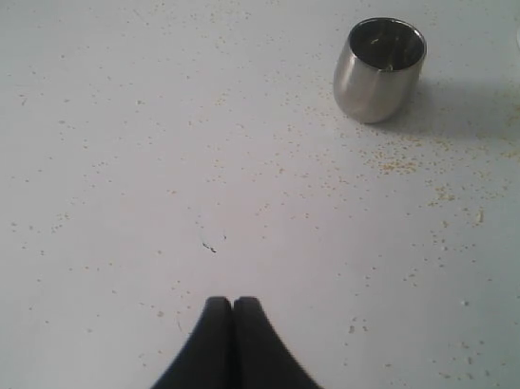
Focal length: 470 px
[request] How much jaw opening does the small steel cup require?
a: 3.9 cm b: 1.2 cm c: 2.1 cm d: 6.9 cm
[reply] d
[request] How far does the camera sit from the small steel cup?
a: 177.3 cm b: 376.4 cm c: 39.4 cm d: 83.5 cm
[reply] c
